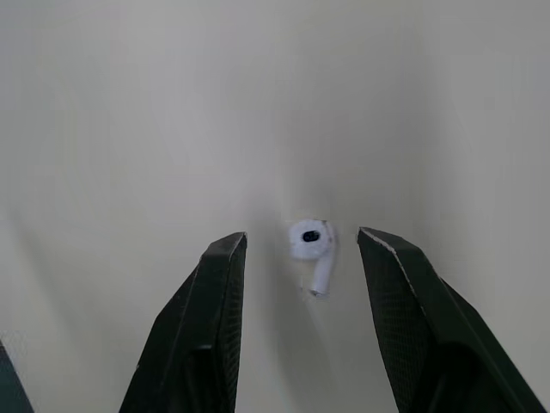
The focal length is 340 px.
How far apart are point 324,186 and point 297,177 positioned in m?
0.011

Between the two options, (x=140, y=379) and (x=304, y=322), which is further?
(x=304, y=322)

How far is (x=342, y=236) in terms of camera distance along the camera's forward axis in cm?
14.0

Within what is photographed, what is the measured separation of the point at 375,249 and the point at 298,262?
0.060 metres

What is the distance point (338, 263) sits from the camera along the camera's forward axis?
14.1 centimetres

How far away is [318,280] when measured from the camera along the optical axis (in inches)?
5.58

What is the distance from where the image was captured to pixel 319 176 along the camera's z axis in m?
0.138

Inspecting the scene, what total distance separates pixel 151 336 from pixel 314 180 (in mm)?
92

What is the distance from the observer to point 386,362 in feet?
0.262

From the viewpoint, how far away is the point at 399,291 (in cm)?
7.0

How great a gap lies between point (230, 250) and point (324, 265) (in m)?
0.070

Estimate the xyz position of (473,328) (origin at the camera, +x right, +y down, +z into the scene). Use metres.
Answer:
(0.036, 0.022, 0.060)

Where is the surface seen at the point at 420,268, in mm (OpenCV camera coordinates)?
(30, 12, 69)

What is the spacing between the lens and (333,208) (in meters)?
0.139

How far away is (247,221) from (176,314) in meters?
0.080

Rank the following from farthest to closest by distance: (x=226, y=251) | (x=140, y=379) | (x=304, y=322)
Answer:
(x=304, y=322)
(x=226, y=251)
(x=140, y=379)

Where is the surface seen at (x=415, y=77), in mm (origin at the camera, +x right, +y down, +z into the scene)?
(52, -49, 126)

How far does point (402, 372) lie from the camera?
0.227ft

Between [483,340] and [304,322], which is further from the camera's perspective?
[304,322]

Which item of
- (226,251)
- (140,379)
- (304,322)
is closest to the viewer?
(140,379)

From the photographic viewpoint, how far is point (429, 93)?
0.127 metres
